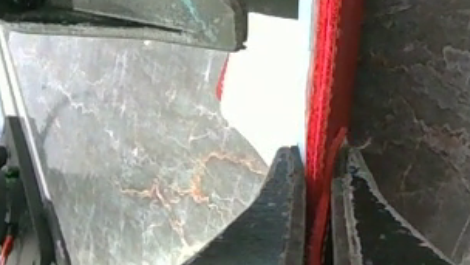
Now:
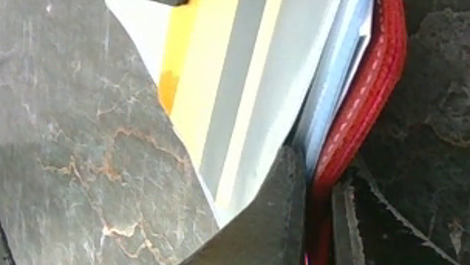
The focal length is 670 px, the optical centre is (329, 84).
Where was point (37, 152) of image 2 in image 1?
[117, 176]
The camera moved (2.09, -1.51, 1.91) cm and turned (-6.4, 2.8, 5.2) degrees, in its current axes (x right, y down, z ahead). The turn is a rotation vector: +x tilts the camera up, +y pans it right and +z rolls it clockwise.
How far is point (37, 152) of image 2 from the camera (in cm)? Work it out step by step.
Match in image 1: (117, 176)
Lens distortion: small
Corrected for the turn = (117, 176) rotated by (6.4, -2.8, -5.2) degrees = (89, 122)
Shift in x = 89 - 37 = 52 px
Pixels from centre = 89 - 329 = -240 px
Depth = (focal length * move right - pixels from centre * move ahead) / shift = (670 * 2.09 - (-240) * 1.91) / 52 = (1400.3 - (-458.4)) / 52 = 1858.7 / 52 = 35.7 cm
